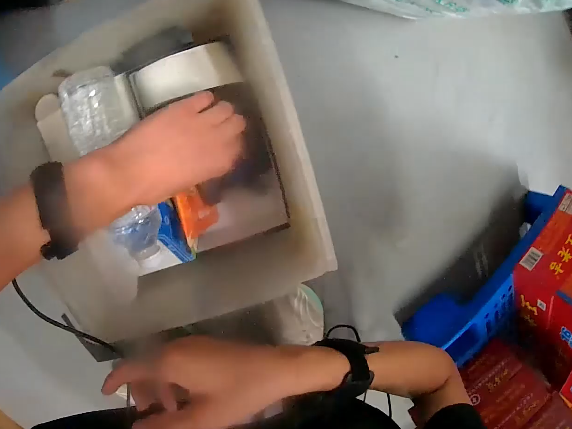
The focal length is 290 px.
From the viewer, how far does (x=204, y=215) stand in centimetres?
35.2

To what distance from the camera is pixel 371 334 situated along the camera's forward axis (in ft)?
1.939

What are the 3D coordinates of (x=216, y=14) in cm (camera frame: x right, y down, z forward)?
(-6.1, -19.0, 21.7)

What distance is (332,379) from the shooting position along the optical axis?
19.4 cm

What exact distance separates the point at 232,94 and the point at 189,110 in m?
0.126

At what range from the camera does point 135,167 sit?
0.181 metres

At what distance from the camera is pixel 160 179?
203 mm

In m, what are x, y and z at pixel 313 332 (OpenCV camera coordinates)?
(0.052, 0.205, 0.468)

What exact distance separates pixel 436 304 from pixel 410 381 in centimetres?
39.8

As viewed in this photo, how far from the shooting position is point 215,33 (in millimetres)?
238

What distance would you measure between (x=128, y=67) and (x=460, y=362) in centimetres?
76.9

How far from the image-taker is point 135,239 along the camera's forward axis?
0.864ft

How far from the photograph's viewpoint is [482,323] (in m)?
0.467

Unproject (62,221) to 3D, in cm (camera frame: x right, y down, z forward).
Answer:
(-14.4, 0.5, 14.4)

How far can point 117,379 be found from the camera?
0.170 meters
